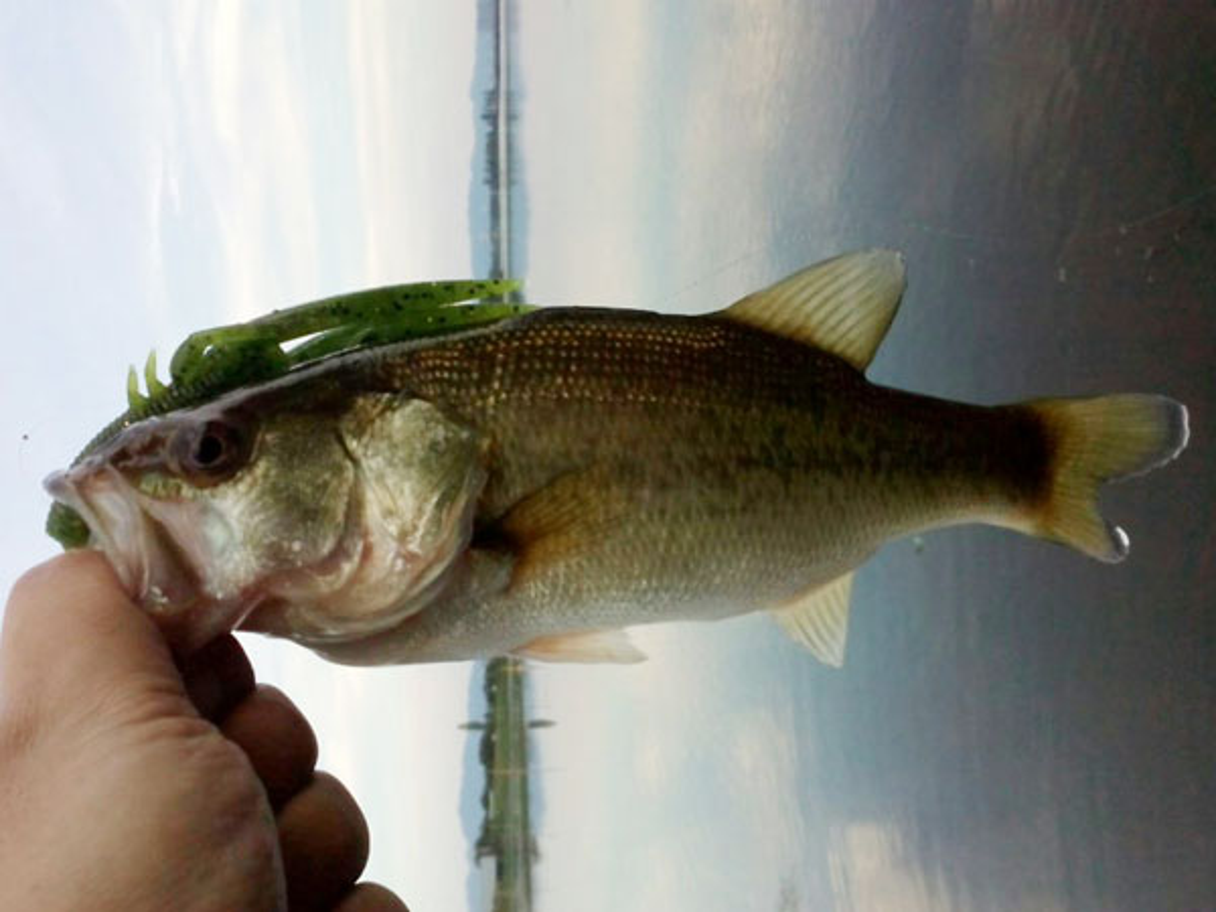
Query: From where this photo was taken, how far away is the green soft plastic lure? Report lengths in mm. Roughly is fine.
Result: Roughly 327 mm
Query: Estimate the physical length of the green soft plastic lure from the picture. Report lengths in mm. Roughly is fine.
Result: Roughly 140 mm
